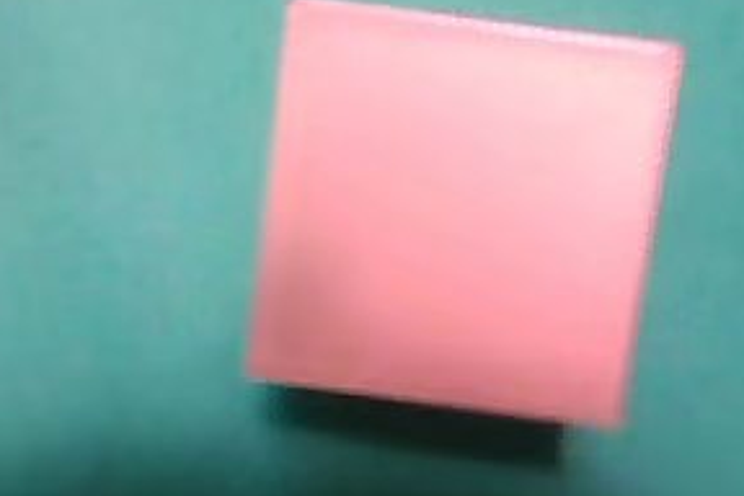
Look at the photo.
The pink cube seen at (468,166) is approximately 0.030 m in width.
